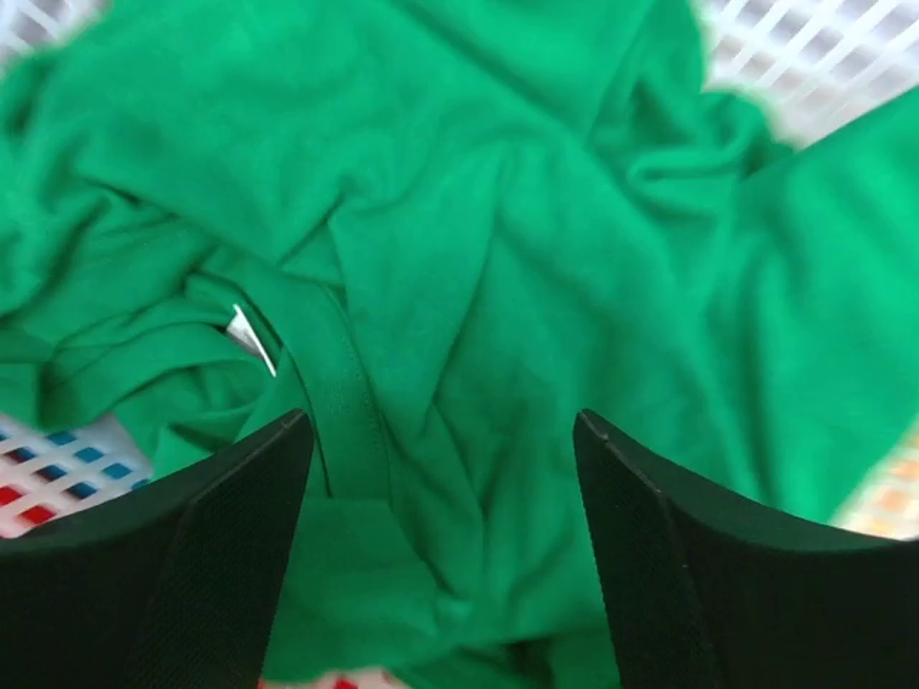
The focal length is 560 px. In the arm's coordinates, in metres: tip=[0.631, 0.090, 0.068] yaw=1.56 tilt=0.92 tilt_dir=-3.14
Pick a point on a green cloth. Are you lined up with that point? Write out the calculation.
Green cloth: pixel (483, 216)
Where the gripper would land if lowered straight down: (444, 416)
Offset right in the picture ≈ 0.011 m
Offset up in the picture ≈ 0.058 m
Picture right, in the arm's axes = (cos(yaw), sin(yaw)) = (cos(1.56), sin(1.56)) = (0.011, 1.000)
Picture up, in the arm's axes = (-sin(yaw), cos(yaw)) = (-1.000, 0.011)
Move = offset right * picture right + offset up * picture up = 0.011 * (0.011, 1.000) + 0.058 * (-1.000, 0.011) = (-0.058, 0.012) m
Goal = tip + move = (0.631, 0.090) + (-0.058, 0.012) = (0.573, 0.102) m
Distance to move = sqrt((-0.058)^2 + 0.012^2) = 0.059 m
Lined up (within 0.02 m)? 0.059 >= 0.02, so no
